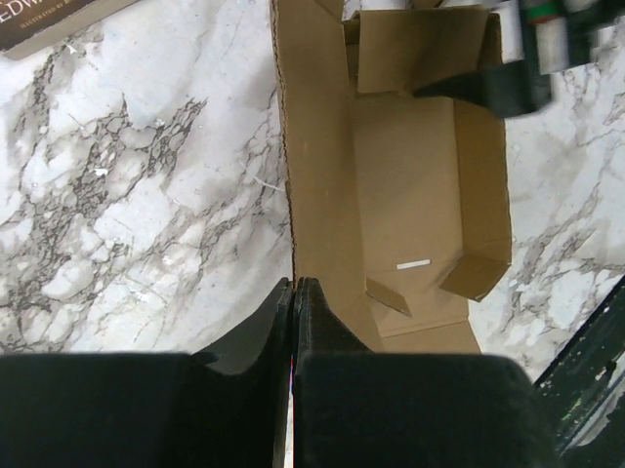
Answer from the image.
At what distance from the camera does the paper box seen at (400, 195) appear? approx. 12.1 in
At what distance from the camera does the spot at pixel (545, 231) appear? approx. 13.2 in
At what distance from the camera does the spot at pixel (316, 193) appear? approx. 7.4 in
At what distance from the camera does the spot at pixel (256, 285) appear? approx. 11.9 in
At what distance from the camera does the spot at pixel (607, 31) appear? approx. 12.8 in
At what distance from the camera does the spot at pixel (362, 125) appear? approx. 11.6 in
